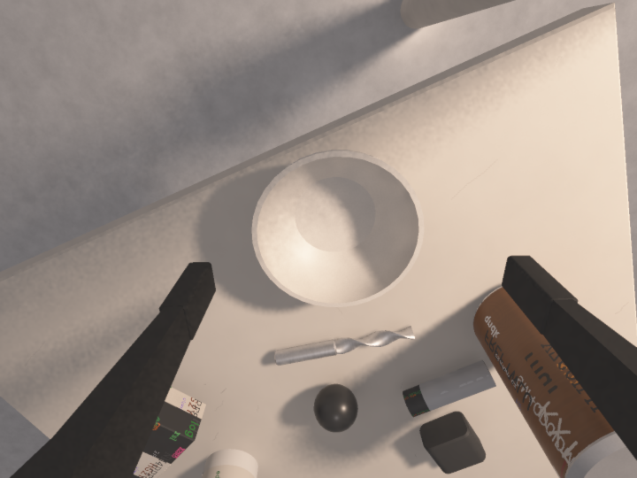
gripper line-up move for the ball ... Left by 0.0 cm, then down by 17.5 cm
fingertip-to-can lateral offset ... Right by 10.8 cm
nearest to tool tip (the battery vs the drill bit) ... The drill bit
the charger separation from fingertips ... 26.2 cm
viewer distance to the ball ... 27.9 cm
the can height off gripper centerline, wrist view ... Down by 9.5 cm
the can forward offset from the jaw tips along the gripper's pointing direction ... 3.7 cm
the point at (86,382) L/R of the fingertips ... Left
